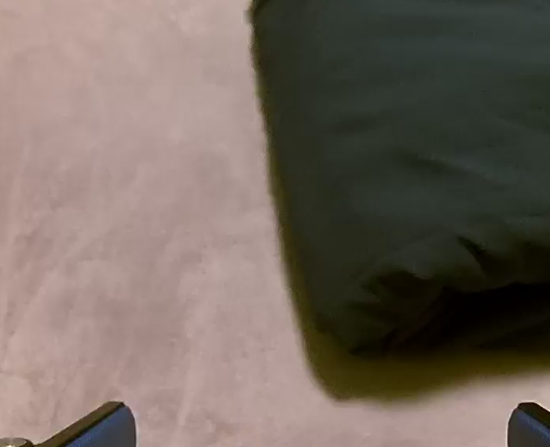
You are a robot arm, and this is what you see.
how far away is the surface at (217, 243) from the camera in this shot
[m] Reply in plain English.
The surface at (217, 243) has a depth from the camera of 0.335 metres.
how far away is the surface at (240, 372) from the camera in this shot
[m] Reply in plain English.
The surface at (240, 372) has a depth from the camera of 0.284 metres.
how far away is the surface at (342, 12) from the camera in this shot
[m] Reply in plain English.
The surface at (342, 12) has a depth from the camera of 0.337 metres.
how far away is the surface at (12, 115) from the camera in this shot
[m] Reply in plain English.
The surface at (12, 115) has a depth from the camera of 0.427 metres.
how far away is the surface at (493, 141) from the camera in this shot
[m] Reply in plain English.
The surface at (493, 141) has a depth from the camera of 0.251 metres.
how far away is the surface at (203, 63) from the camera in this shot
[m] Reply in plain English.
The surface at (203, 63) has a depth from the camera of 0.448 metres.
